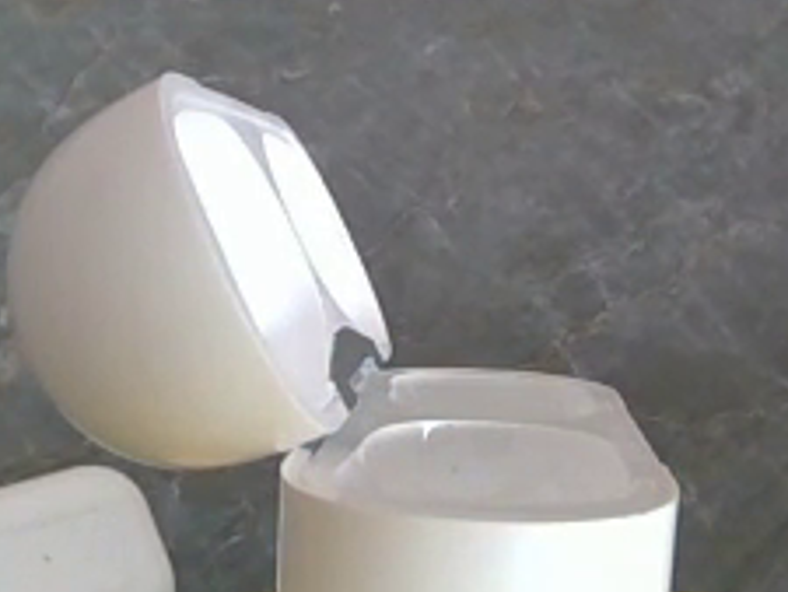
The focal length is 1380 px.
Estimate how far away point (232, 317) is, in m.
0.065
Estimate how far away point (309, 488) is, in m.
0.068
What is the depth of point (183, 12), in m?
0.465
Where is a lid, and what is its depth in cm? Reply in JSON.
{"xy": [194, 303], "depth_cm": 6.5}
